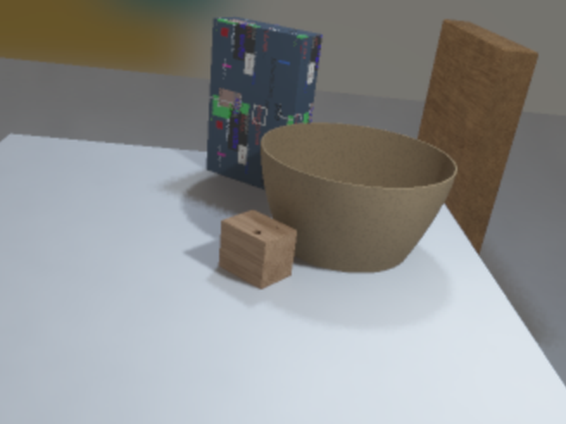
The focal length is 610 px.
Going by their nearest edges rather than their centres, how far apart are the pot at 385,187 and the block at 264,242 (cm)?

1.8

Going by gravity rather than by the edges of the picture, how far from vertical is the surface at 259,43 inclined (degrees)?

0

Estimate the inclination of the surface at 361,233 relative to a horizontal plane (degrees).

74

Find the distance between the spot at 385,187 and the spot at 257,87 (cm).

25.0

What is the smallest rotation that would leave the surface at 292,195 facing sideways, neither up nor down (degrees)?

12

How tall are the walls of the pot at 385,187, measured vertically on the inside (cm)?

13.1

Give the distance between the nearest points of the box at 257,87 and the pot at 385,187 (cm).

3.8

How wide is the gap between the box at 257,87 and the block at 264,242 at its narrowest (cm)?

21.3

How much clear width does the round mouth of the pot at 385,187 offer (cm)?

25.3

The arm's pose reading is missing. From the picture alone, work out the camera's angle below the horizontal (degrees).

23

